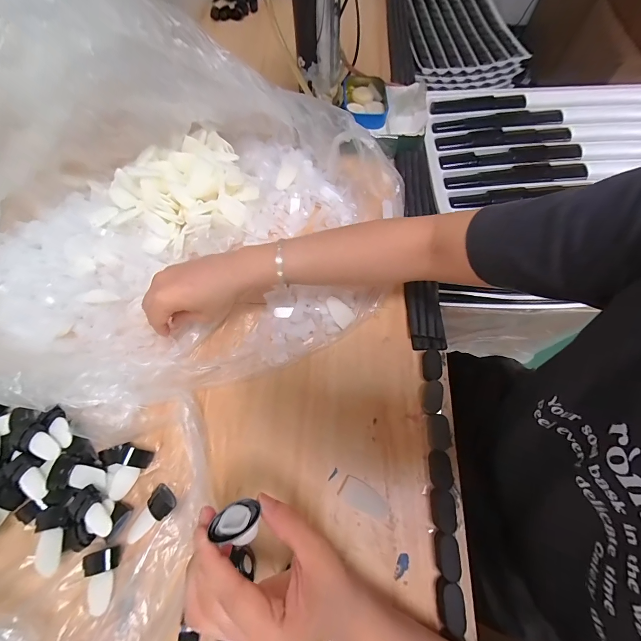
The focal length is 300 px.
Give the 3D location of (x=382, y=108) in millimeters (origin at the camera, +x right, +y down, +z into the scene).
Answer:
(100, -345, 487)

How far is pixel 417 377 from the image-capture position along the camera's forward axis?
0.365 m

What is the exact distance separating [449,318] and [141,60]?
0.744 meters

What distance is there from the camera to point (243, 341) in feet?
1.263

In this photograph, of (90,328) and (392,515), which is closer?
(392,515)

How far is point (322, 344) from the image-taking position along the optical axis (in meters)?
0.374

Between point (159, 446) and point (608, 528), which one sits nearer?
point (608, 528)

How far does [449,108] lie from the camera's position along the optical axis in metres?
0.574

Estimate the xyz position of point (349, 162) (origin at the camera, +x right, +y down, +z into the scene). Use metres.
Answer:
(0.045, -0.245, 0.463)

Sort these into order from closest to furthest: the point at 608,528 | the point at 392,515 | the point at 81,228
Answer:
the point at 608,528 < the point at 392,515 < the point at 81,228

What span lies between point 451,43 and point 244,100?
91.1 centimetres

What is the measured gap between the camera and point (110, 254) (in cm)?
42.7

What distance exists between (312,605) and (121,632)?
0.731 feet

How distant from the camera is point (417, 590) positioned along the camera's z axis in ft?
0.954

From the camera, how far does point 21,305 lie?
1.242 ft

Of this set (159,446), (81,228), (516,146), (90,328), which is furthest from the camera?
(516,146)

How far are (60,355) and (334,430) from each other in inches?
12.87

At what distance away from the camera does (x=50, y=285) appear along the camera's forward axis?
391 mm

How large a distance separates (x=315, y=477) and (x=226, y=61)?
0.505 metres

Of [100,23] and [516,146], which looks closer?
[100,23]

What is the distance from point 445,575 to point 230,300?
0.337m

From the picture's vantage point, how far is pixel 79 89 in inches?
14.68

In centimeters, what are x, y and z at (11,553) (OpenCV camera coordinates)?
(-32.2, 24.3, 31.2)
